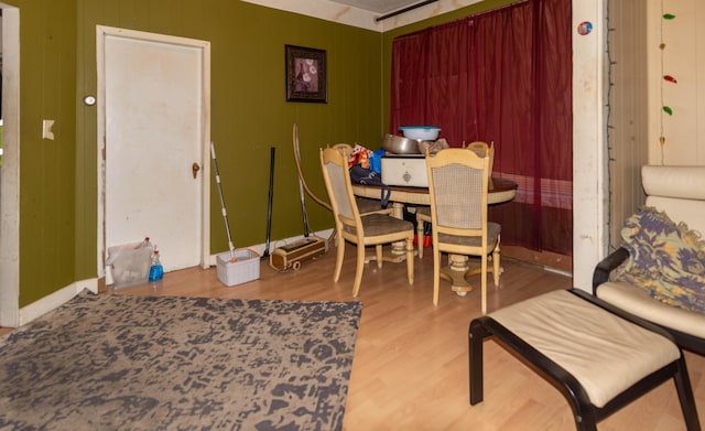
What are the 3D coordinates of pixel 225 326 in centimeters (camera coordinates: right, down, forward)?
(-80, 70, 260)

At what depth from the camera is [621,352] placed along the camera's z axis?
147cm

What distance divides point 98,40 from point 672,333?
403cm

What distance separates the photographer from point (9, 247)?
100 inches

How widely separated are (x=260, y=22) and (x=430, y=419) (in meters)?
3.79

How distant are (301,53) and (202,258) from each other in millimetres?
2331

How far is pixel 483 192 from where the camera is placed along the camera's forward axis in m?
2.62

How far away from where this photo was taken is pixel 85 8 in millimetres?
3119

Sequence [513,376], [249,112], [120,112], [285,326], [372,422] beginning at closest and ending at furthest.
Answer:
[372,422], [513,376], [285,326], [120,112], [249,112]

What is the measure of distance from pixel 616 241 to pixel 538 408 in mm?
1120

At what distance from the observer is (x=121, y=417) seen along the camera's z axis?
174cm

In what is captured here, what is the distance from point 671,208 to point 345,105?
344 cm

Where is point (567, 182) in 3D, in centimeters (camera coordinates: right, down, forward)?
(182, -28, 351)

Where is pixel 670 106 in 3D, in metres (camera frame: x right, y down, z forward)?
(2.01, -0.69, 2.62)

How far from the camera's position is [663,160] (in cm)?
267

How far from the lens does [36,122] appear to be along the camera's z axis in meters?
2.67

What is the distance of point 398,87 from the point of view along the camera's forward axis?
4926mm

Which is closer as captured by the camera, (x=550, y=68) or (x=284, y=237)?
(x=550, y=68)

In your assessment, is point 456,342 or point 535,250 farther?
point 535,250

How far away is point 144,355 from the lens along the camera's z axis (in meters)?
2.25

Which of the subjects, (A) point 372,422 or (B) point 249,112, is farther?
(B) point 249,112

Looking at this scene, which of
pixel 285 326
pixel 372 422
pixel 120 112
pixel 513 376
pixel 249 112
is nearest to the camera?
pixel 372 422

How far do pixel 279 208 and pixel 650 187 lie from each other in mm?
3191
